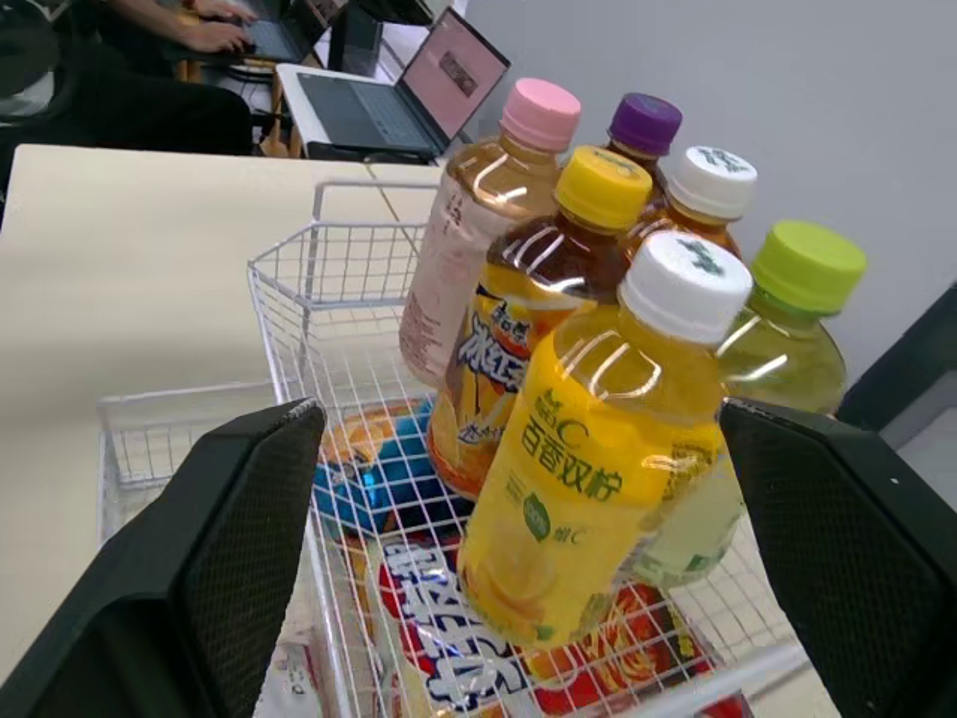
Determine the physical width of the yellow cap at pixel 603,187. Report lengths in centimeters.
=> 2.9 centimeters
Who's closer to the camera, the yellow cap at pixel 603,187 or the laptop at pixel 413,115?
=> the yellow cap
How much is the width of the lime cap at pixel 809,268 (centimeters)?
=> 2.8 centimeters
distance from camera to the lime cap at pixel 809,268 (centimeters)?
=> 17.4 centimeters
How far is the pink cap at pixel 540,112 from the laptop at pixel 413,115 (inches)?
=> 44.4 inches
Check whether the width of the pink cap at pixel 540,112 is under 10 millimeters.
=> no
